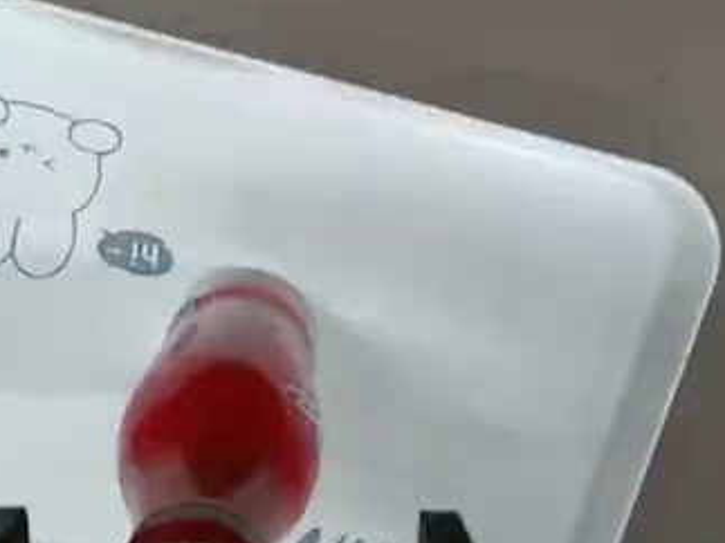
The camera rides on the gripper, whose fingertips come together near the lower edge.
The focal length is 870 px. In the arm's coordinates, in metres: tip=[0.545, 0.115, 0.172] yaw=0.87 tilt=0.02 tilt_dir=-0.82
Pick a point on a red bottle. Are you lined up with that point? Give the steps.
Red bottle: at (221, 422)
Spot straight below the gripper: (227, 539)
Error right in the image ≈ -0.004 m
Error up in the image ≈ 0.008 m
Image right, in the arm's axes = (cos(yaw), sin(yaw)) = (cos(0.87), sin(0.87)) = (0.645, 0.764)
Image up, in the arm's axes = (-sin(yaw), cos(yaw)) = (-0.764, 0.645)
Move = error right × image right + error up × image up = -0.004 × (0.645, 0.764) + 0.008 × (-0.764, 0.645) = (-0.009, 0.002) m
Goal = tip + move = (0.545, 0.115) + (-0.009, 0.002) = (0.536, 0.117) m
Distance to move = √((-0.009)² + 0.002²) = 0.009 m
Lined up (within 0.02 m)? 0.009 < 0.02, so yes
